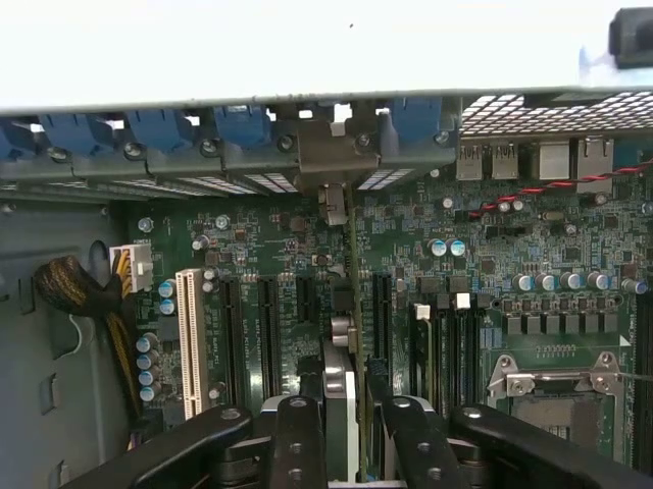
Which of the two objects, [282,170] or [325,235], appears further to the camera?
[325,235]

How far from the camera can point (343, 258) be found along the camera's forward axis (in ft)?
0.71

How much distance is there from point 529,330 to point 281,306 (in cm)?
13.3

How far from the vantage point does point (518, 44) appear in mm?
64

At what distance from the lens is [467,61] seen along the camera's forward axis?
0.06 m

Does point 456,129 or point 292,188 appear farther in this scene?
point 292,188

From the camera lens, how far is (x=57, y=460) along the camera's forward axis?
166 mm

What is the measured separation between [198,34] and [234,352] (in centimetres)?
18.0

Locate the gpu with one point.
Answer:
[351, 296]

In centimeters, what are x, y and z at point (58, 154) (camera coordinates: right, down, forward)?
(-7.1, -2.5, 10.5)

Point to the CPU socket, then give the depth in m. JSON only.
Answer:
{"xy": [557, 382], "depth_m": 0.218}

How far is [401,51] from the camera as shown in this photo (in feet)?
0.21

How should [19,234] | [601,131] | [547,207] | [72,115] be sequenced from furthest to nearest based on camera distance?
[547,207]
[601,131]
[19,234]
[72,115]

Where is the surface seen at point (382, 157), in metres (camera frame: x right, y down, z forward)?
(0.015, -0.024, 0.106)

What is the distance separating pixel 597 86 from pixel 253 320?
18.6 centimetres

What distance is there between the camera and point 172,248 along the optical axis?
216 mm

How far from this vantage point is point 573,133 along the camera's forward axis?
175 millimetres

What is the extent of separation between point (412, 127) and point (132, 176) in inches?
3.03

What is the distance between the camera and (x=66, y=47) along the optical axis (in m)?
0.06
